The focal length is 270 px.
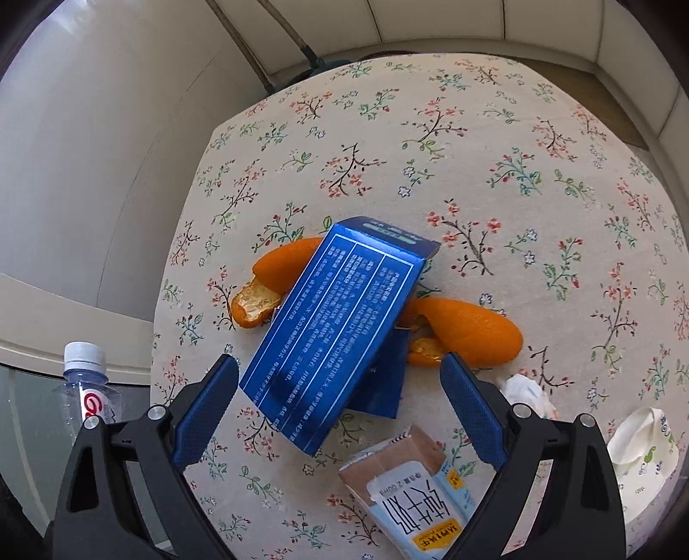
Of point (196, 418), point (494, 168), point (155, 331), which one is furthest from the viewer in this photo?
point (155, 331)

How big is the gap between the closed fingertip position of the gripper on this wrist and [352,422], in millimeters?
64

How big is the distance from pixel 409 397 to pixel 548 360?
0.10 metres

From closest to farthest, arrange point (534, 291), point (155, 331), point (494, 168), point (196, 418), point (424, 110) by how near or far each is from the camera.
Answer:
point (196, 418) → point (534, 291) → point (494, 168) → point (424, 110) → point (155, 331)

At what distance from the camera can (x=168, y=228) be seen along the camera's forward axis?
1.353 ft

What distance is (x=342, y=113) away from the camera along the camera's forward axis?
0.736 feet

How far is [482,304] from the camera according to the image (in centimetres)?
15.4

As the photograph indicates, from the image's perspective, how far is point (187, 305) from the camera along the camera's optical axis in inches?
9.27

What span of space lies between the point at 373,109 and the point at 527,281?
20.3 cm

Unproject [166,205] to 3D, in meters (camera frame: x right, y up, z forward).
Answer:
(-0.323, 0.149, 0.404)

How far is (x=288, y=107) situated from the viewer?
0.26m

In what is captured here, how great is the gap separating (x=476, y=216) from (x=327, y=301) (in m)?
0.12

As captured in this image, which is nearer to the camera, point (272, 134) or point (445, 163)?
point (445, 163)

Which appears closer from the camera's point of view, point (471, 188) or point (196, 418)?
point (196, 418)

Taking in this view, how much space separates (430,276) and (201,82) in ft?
2.15

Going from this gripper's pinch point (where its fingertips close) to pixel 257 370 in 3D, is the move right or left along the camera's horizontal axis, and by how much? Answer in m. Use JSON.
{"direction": "left", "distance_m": 0.044}

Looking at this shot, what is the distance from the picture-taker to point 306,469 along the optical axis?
0.16 meters

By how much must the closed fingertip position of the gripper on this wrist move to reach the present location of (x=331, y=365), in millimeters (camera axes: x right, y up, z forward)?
(-5, 0, -12)

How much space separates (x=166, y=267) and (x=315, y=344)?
24.9cm

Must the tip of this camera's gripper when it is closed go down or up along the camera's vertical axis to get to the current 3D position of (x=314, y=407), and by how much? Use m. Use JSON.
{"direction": "down", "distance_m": 0.019}

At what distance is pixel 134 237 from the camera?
1.132 feet

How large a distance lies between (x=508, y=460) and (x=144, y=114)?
612mm

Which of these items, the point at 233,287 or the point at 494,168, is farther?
the point at 233,287

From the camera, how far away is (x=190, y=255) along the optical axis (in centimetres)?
25.4

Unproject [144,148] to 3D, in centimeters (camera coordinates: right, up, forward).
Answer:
(-35.5, 24.8, 33.7)

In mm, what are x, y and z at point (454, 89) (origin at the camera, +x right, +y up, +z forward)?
(115, 196, 195)

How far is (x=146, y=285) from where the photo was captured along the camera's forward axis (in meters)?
0.37
